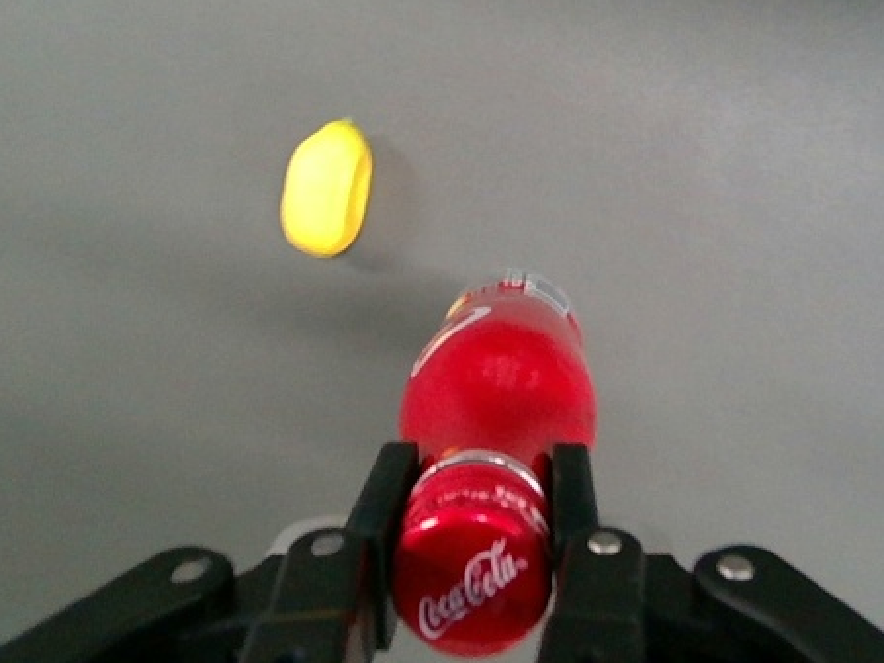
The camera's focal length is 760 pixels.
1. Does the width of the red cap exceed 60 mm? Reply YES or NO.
NO
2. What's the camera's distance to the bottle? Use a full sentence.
Measured from the camera, the bottle is 161 mm away.
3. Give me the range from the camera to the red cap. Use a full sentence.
The camera depth at the red cap is 113 mm.
